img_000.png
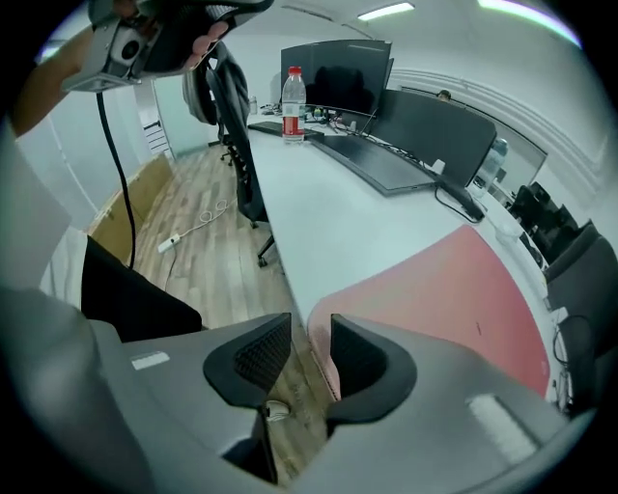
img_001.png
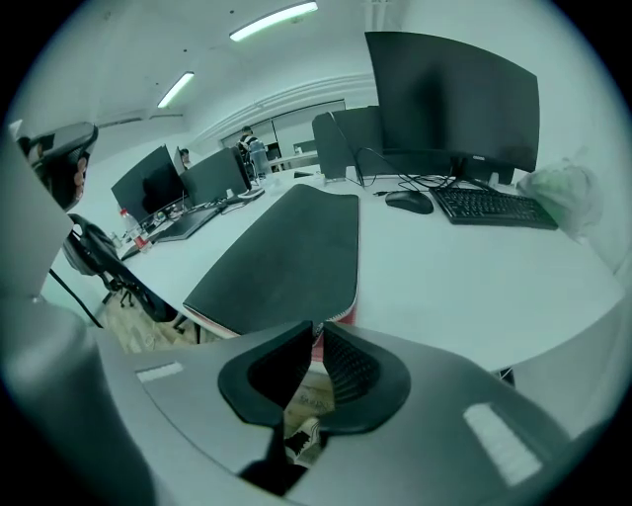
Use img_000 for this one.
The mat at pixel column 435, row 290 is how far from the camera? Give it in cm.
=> 13.7cm from the camera.
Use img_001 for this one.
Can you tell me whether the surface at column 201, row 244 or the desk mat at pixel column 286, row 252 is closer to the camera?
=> The desk mat at pixel column 286, row 252 is closest.
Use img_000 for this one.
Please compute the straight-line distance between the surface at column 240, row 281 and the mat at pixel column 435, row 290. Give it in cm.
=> Just about 98.3cm.
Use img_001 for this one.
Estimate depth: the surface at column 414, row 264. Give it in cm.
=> Somewhere near 19.1cm.
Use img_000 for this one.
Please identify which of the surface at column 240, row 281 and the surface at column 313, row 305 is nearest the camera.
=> The surface at column 313, row 305.
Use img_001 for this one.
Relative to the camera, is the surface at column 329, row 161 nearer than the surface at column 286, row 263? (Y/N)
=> N.
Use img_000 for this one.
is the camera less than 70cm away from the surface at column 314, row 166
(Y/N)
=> Y.
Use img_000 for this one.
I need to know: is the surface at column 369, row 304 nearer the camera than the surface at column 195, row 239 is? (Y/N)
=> Y.
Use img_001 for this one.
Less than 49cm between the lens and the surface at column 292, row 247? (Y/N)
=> Y.
